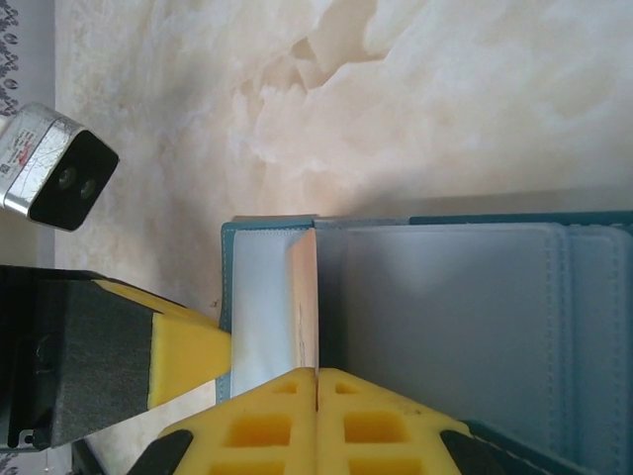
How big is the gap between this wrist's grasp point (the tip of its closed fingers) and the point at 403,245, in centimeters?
4.0

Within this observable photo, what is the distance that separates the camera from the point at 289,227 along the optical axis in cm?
14.1

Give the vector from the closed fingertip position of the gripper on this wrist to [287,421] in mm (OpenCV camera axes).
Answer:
(-6, -4, -25)

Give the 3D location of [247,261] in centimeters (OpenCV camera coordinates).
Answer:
(-2.8, 0.8, 15.8)

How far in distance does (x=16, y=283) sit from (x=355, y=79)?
0.138 metres

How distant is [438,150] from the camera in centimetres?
10.1

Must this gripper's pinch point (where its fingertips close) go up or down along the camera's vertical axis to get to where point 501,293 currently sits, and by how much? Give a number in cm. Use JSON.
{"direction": "up", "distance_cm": 2.5}

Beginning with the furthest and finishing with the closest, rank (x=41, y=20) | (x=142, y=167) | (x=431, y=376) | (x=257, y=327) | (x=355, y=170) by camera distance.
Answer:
(x=41, y=20) > (x=142, y=167) > (x=257, y=327) > (x=355, y=170) > (x=431, y=376)

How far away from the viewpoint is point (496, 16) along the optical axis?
0.296 feet

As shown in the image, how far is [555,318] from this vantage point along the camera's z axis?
0.070 m

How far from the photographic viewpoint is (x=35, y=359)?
0.461 feet

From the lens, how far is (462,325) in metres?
0.084

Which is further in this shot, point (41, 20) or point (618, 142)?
point (41, 20)

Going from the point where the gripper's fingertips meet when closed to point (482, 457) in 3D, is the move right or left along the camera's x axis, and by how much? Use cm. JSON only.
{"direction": "right", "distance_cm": 2.4}

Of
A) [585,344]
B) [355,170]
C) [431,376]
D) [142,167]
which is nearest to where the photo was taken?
[585,344]

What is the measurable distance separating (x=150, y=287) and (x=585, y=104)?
247 millimetres

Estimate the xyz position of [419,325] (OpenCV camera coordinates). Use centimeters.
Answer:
(2.5, 2.0, 9.4)

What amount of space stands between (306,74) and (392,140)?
4.9 cm

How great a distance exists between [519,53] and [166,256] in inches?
8.16

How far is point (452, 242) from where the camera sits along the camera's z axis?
0.086 meters

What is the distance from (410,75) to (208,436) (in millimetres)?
100

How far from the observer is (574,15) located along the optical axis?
79 millimetres

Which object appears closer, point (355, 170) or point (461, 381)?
point (461, 381)

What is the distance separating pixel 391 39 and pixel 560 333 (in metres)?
0.089

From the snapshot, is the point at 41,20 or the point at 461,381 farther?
the point at 41,20

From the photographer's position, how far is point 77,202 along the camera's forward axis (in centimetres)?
16.4

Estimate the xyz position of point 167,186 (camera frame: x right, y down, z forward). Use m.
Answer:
(-0.089, -0.033, 0.232)
